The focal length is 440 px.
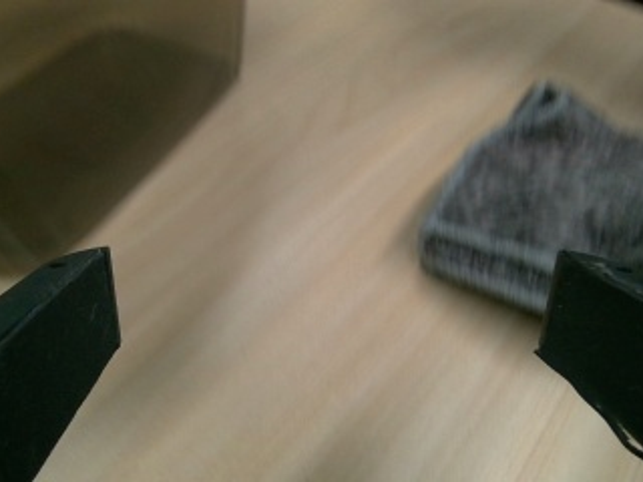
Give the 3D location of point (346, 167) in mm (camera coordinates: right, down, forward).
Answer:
(13, -40, 243)

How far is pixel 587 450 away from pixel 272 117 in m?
0.220

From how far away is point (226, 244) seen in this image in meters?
0.206

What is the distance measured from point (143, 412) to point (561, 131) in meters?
0.218

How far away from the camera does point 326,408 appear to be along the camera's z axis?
16.7cm

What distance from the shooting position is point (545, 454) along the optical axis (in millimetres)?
166

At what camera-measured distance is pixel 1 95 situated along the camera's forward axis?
132 mm

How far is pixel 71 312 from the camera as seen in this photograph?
6.8cm

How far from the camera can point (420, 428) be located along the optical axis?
16.7 centimetres

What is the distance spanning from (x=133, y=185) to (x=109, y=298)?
0.154m

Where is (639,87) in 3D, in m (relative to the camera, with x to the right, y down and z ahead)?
(0.216, -0.105, 0.312)

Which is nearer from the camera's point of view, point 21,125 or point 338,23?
point 21,125

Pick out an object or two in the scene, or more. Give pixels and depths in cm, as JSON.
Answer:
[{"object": "cloth", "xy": [567, 201], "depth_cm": 18.0}]

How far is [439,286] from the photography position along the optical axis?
20.4 cm

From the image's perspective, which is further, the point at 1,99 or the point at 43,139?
the point at 43,139

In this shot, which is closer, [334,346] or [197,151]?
[334,346]

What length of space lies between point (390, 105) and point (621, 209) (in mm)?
142

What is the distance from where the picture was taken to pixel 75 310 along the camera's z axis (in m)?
0.069
